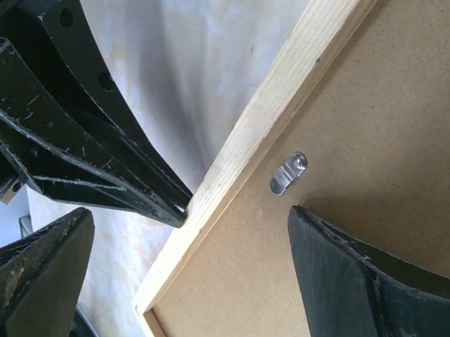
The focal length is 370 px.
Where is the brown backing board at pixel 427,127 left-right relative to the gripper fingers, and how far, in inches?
right by 2.7in

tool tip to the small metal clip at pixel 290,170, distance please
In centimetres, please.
4.3cm

